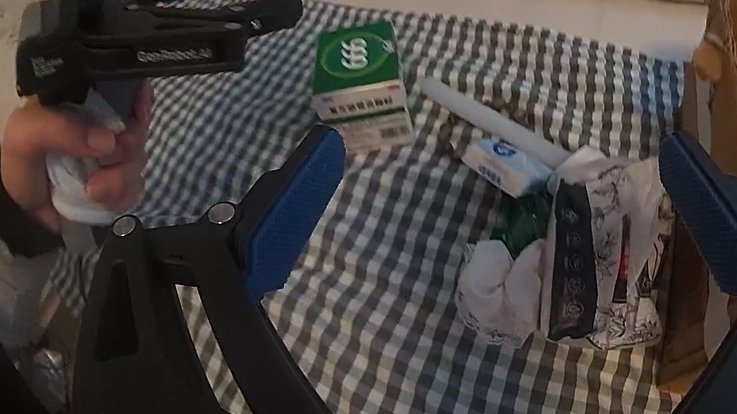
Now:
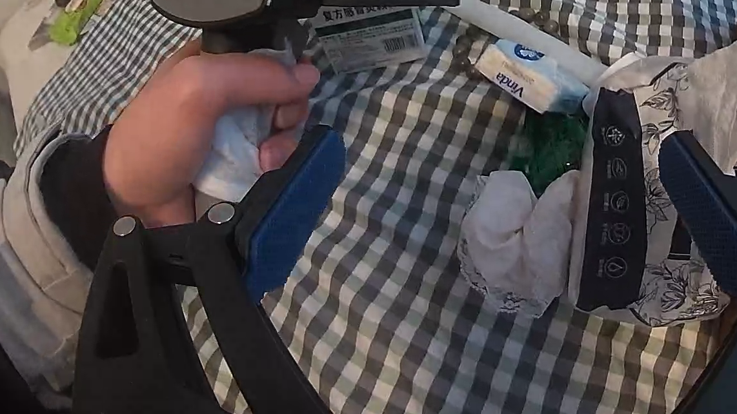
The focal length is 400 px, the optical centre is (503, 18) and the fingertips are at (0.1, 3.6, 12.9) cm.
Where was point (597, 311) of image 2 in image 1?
[563, 341]
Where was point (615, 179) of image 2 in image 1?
[572, 246]
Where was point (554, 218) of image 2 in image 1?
[527, 275]
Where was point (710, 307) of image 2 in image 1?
[646, 336]
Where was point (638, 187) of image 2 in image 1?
[589, 253]
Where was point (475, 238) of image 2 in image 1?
[470, 291]
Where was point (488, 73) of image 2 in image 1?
[471, 164]
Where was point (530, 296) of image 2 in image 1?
[512, 332]
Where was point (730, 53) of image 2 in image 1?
[656, 159]
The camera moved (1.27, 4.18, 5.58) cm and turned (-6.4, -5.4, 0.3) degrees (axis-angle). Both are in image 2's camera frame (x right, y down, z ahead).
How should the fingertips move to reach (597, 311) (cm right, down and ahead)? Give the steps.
Same point in image 1: (563, 341)
Lens distortion: too large to triangulate
Depth ≈ 13.4 cm
Right of the camera ≈ 4.1 cm
Down from the camera ≈ 12.7 cm
From the fingertips = (right, down, depth) - fingertips = (4.1, 12.7, 13.4) - (0.1, 3.6, 12.9) = (4.0, 9.1, 0.5) cm
Is that point where the fingertips would close? no
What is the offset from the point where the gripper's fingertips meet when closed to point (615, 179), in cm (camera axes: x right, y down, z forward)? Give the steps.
Same point in image 1: (572, 246)
Lens distortion: too large to triangulate
Depth ≈ 16.0 cm
Right of the camera ≈ 4.9 cm
Down from the camera ≈ 7.1 cm
From the fingertips = (right, down, depth) - fingertips = (4.9, 7.1, 16.0) - (0.1, 3.6, 12.9) = (4.8, 3.5, 3.1) cm
Is that point where the fingertips would close? no
